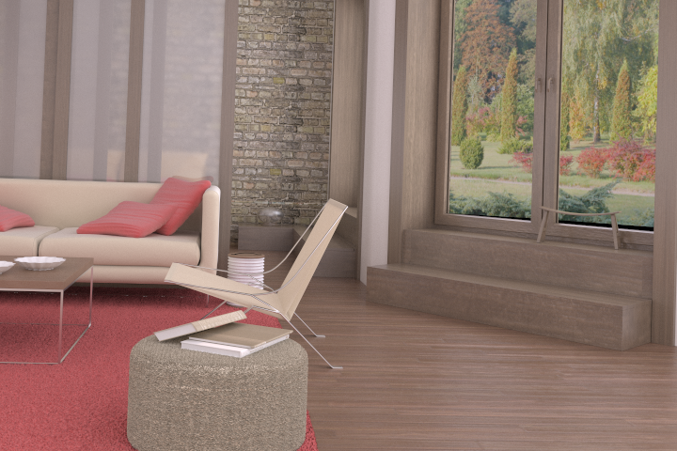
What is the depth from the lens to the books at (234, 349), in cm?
287.3
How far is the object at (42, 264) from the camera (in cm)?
411.5
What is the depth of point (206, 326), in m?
2.865
